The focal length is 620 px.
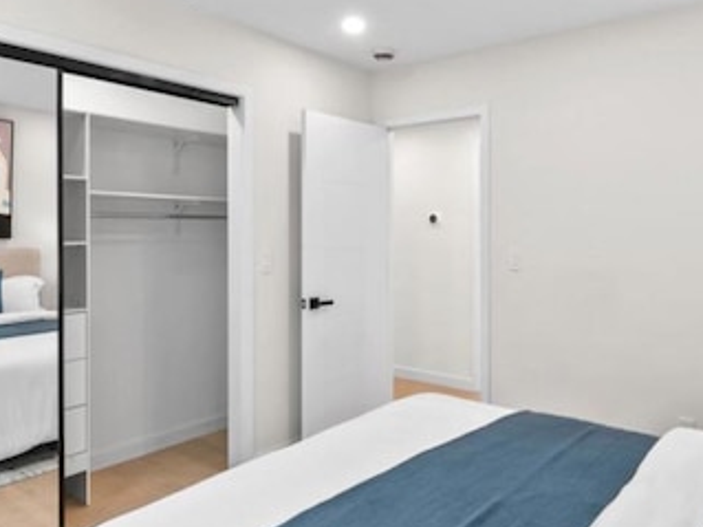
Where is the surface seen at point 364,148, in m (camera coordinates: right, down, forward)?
(0.11, -0.76, 4.06)

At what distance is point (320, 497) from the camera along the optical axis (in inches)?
68.3

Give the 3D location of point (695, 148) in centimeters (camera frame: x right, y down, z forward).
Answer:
(174, -58, 293)

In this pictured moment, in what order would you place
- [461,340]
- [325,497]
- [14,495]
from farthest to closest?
1. [461,340]
2. [14,495]
3. [325,497]

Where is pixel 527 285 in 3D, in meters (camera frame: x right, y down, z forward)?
(1.06, 0.12, 3.59)

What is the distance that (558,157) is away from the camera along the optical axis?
3.43 meters

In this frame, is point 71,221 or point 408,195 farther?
point 408,195

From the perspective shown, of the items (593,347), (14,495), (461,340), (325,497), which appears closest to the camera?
(325,497)

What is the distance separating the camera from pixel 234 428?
11.6 ft

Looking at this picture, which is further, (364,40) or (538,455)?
(364,40)

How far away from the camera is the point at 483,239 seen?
12.4 feet

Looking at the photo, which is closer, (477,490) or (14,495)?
(477,490)

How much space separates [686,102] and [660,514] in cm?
226

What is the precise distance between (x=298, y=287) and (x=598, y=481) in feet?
7.69

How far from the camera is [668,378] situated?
10.0 feet

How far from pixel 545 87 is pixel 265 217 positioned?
1787mm

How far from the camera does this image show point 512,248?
3.64 metres

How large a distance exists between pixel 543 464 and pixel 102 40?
8.33 ft

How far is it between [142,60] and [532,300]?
2.44 metres

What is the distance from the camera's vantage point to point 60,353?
287cm

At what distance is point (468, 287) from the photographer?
5.42 metres

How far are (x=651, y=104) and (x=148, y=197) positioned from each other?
2777 millimetres

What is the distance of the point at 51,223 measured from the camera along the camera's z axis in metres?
2.78
